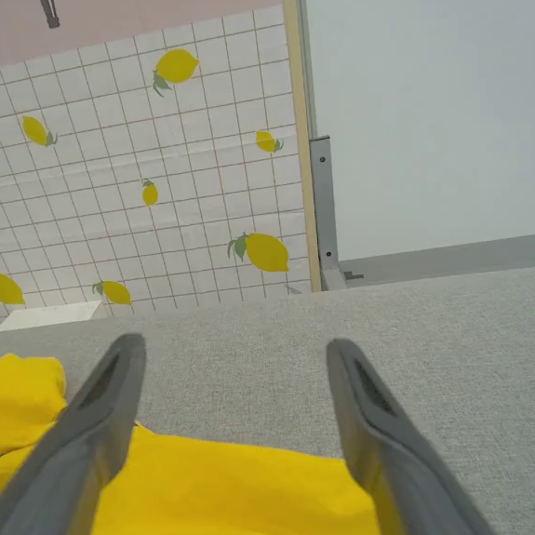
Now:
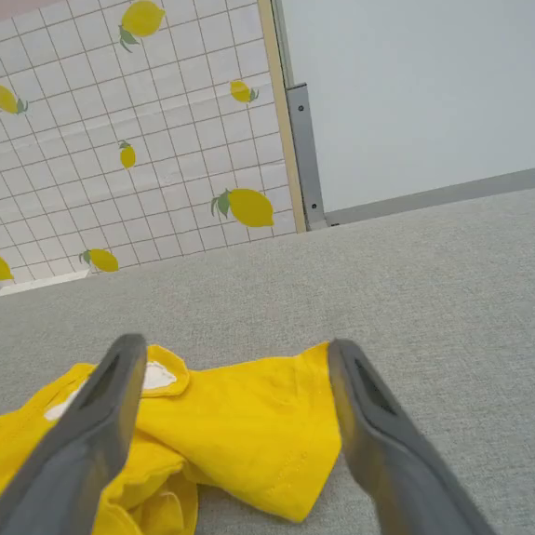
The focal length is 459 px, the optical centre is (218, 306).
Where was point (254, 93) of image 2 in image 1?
[279, 143]
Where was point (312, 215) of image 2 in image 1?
[326, 262]
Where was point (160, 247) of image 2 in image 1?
[173, 283]
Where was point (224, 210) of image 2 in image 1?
[240, 253]
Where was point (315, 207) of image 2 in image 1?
[330, 255]
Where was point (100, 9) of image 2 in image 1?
[136, 54]
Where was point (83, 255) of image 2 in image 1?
[96, 286]
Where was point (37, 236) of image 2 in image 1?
[53, 264]
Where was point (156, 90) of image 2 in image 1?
[184, 134]
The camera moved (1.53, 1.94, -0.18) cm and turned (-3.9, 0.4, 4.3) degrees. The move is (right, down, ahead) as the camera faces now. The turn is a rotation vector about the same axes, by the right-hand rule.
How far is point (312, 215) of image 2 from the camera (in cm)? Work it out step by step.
Match in image 1: (326, 262)
Lens distortion: small
Corrected for the turn = (326, 262) rotated by (3.9, -0.4, -4.3) degrees = (319, 222)
Disparity in x = 319 - 312 = 7 px, too small to triangulate
Depth ≈ 104.1 cm
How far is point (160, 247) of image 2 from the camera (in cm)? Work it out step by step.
Match in image 1: (173, 283)
Lens distortion: small
Corrected for the turn = (173, 283) rotated by (3.9, -0.4, -4.3) degrees = (167, 255)
Disparity in y = 255 - 247 = 8 px, too small to triangulate
Depth ≈ 95.3 cm
